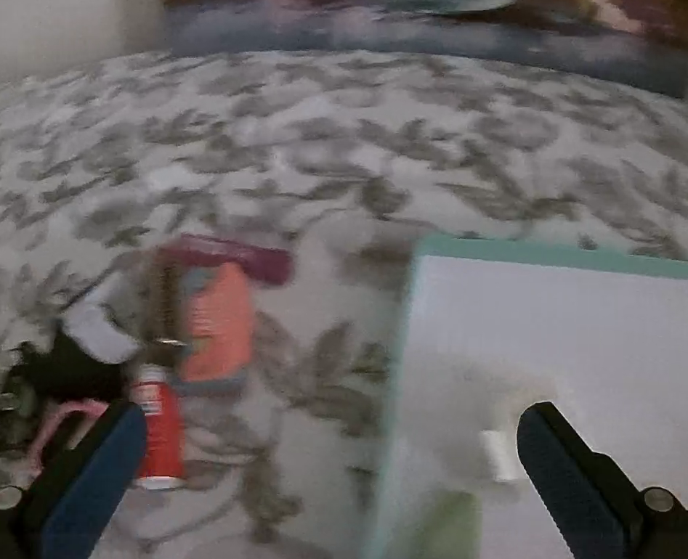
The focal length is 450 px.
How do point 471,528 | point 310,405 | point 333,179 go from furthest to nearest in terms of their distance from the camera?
1. point 333,179
2. point 310,405
3. point 471,528

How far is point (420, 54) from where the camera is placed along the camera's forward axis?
0.406 metres

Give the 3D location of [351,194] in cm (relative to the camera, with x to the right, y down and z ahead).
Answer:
(0.5, -5.6, 29.4)

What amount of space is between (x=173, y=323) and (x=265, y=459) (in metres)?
0.084

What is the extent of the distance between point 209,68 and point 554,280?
1.321 feet

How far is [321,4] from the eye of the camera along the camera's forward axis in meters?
0.393

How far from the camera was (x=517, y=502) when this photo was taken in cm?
17.5

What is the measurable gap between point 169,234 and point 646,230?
0.333 meters

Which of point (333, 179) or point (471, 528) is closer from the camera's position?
point (471, 528)

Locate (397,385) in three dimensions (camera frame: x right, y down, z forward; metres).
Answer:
(0.023, 0.045, 0.189)

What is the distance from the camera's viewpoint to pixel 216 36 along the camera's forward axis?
43.8 centimetres

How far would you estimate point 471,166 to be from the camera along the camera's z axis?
304mm

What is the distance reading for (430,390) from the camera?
0.212m

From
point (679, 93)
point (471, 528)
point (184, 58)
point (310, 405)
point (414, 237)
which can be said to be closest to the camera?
point (471, 528)

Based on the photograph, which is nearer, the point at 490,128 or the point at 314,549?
the point at 314,549

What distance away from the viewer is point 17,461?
0.655ft

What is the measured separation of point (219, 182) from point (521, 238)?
0.698 ft

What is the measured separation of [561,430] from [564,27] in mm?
416

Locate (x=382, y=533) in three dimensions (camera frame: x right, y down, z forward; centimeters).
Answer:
(1.7, 10.7, 16.7)

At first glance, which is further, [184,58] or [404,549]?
[184,58]

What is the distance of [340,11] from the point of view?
0.395 metres

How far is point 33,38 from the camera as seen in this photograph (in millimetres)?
513

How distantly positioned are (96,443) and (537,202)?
28.3 cm
